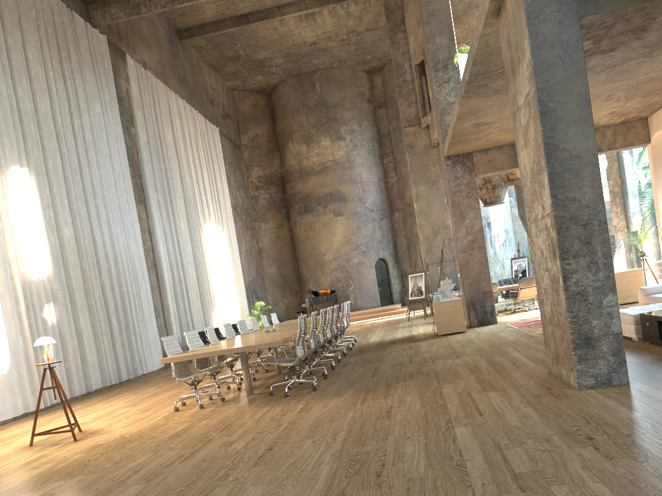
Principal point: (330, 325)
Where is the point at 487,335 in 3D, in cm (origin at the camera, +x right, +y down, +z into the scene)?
(296, 20, 1076)

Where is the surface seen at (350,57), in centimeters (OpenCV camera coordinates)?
(85, -1191, 2526)

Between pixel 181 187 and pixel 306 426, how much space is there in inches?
566

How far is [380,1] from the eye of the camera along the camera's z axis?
20797 mm

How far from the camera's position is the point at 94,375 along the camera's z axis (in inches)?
461

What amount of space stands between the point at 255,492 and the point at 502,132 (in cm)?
967

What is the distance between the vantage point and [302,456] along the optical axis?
4461 millimetres

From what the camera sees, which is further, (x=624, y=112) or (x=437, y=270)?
(x=437, y=270)

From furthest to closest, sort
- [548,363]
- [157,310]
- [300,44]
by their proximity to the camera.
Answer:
[300,44]
[157,310]
[548,363]

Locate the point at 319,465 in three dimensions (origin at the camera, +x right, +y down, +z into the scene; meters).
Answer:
(-0.08, 1.03, 4.16)

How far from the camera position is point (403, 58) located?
19362 millimetres

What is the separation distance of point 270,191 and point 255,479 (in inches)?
980

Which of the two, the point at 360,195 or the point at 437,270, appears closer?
the point at 360,195

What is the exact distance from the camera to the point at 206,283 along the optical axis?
18.9m

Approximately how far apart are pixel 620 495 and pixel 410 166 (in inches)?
703

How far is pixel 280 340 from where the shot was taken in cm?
723

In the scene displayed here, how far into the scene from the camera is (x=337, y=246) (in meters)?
26.5

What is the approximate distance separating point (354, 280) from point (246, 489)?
22.9 meters

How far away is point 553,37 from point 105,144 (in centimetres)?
1149

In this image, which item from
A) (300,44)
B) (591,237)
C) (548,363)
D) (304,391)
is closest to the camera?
(591,237)

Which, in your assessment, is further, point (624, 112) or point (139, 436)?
point (624, 112)

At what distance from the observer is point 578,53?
4.98m

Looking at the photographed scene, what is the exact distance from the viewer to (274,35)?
72.5ft
